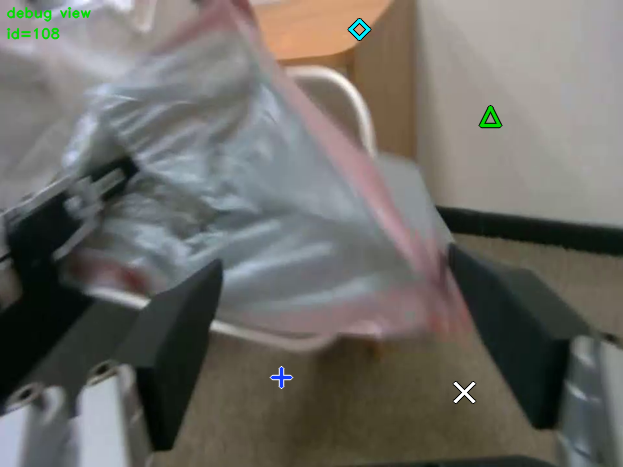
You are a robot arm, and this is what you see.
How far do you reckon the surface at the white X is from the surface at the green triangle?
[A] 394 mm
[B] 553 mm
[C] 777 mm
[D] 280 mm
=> A
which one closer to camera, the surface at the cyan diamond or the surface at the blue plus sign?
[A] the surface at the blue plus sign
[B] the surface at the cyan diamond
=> B
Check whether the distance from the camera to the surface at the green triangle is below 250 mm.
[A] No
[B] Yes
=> A
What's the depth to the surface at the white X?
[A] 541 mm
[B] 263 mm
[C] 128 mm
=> A
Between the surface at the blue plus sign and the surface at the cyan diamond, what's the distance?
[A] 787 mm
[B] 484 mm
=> B
